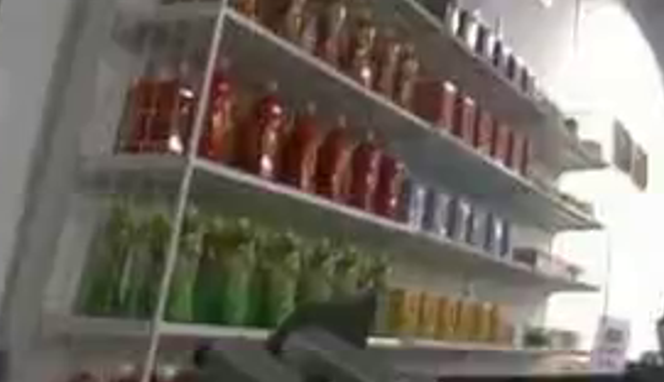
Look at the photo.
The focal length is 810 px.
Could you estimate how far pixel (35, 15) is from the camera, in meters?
Pixel (35, 15) sits about 1.848 meters away.
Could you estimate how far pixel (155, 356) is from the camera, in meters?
Pixel (155, 356) sits about 1.821 meters away.
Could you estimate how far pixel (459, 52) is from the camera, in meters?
Pixel (459, 52) sits about 2.727 meters away.
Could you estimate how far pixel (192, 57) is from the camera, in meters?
Pixel (192, 57) sits about 1.931 meters away.
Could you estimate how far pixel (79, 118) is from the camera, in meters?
Pixel (79, 118) sits about 1.879 meters away.
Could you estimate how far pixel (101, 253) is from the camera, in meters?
Pixel (101, 253) sits about 1.906 meters away.
